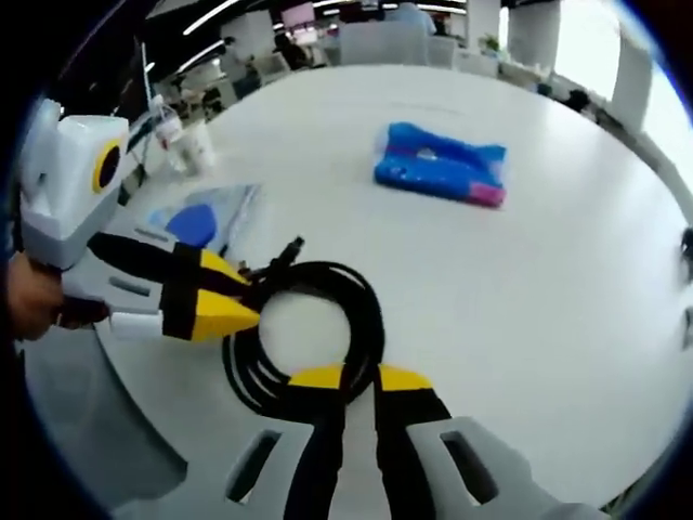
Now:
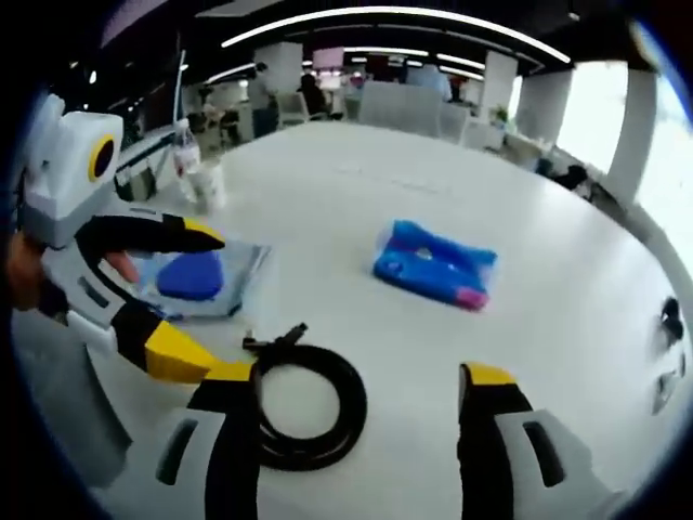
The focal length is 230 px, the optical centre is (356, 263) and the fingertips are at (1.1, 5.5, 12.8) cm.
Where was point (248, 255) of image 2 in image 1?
[240, 195]
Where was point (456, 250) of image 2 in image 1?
[461, 148]
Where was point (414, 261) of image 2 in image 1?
[417, 163]
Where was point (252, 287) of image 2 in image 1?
[244, 221]
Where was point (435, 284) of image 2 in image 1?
[444, 183]
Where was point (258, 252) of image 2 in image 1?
[248, 191]
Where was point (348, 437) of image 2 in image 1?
[364, 365]
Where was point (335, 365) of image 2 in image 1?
[339, 280]
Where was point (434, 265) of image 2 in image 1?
[440, 165]
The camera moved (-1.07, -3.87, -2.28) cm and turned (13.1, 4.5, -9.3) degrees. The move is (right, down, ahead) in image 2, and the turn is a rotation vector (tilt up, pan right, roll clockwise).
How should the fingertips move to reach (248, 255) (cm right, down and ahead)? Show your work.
In image 1: (240, 195)
Lens distortion: too large to triangulate
Depth by eye ≈ 25.7 cm
Right of the camera ≈ -13.1 cm
Down from the camera ≈ -1.1 cm
From the fingertips = (right, down, depth) - fingertips = (-13.1, -1.1, 25.7) - (1.1, 5.5, 12.8) = (-14.2, -6.6, 12.9) cm
Would the fingertips close on that exact spot? no
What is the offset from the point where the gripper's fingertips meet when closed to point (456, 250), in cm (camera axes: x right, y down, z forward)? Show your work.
In image 1: (461, 148)
Lens distortion: too large to triangulate
Depth by eye ≈ 25.2 cm
Right of the camera ≈ 11.7 cm
Down from the camera ≈ -1.5 cm
From the fingertips = (right, down, depth) - fingertips = (11.7, -1.5, 25.2) - (1.1, 5.5, 12.8) = (10.6, -7.0, 12.4) cm
Would the fingertips close on that exact spot? no
